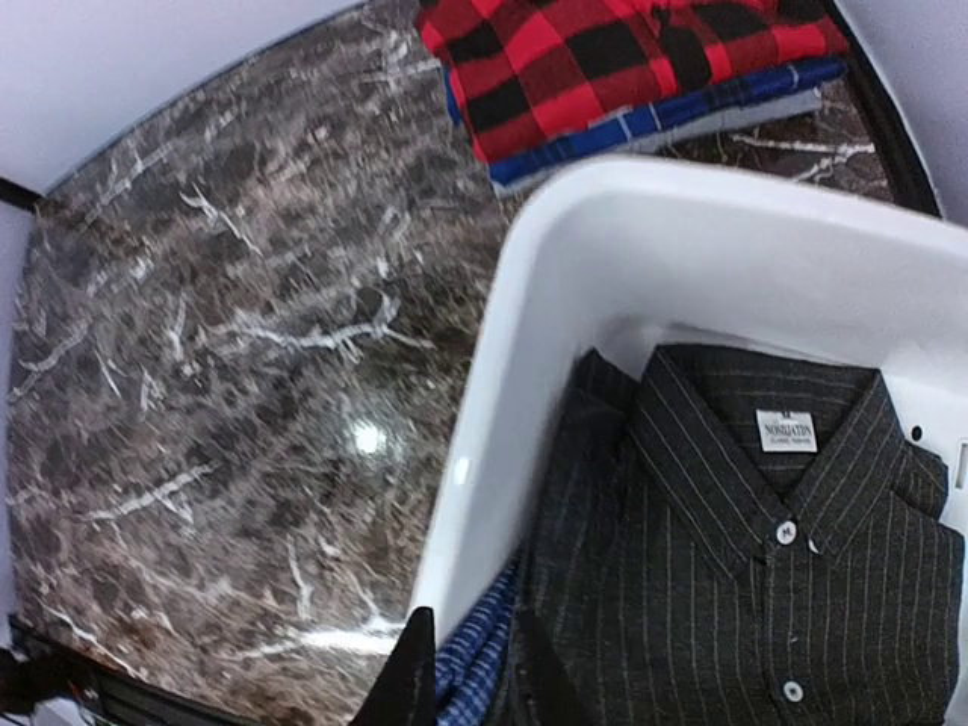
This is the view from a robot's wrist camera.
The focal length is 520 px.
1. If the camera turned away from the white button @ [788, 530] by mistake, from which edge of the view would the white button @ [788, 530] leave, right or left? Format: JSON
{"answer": "right"}
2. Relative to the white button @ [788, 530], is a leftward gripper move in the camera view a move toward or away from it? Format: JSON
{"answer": "away from"}
